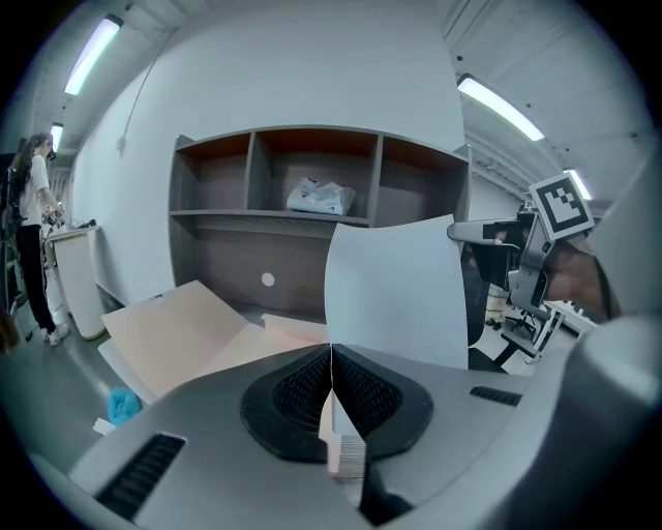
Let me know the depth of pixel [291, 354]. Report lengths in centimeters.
~8.7 centimetres
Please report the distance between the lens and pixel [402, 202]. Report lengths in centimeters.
~44.4 centimetres
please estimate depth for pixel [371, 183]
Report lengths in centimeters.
~33.9 centimetres
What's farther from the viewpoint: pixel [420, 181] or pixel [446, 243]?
pixel [420, 181]
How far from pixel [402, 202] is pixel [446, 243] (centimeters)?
~30.0 centimetres
